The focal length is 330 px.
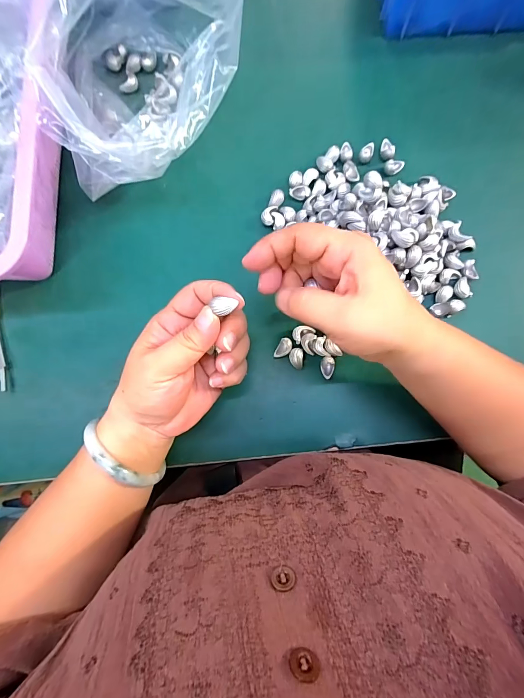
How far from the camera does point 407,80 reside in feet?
1.16

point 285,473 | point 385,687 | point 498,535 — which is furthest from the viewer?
point 285,473

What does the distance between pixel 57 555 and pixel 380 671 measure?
0.673ft

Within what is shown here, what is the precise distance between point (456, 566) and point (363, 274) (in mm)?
157

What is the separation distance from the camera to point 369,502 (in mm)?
185

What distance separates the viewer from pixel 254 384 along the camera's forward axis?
0.30 metres

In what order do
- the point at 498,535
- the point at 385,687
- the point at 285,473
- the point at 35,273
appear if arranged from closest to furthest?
the point at 385,687 → the point at 498,535 → the point at 285,473 → the point at 35,273

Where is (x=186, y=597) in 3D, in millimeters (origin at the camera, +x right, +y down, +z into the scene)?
(-37, 121, 154)

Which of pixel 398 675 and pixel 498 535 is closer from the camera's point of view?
pixel 398 675

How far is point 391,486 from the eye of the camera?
194mm

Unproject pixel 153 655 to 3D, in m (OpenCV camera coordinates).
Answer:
(-0.047, 0.134, 0.136)

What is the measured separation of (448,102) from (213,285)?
328mm

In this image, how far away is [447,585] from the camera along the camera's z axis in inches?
5.70

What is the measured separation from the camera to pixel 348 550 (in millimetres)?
166

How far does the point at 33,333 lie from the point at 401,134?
40.6cm

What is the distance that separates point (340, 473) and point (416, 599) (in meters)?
0.08

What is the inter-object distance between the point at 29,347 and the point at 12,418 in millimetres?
68

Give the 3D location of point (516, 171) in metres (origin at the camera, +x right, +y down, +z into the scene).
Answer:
(0.251, -0.172, 0.336)

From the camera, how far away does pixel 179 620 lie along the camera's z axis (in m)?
0.15

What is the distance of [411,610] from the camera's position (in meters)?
0.14

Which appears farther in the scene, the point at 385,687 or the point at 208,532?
the point at 208,532

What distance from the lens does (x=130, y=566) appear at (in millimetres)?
185

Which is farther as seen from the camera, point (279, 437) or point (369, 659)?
point (279, 437)
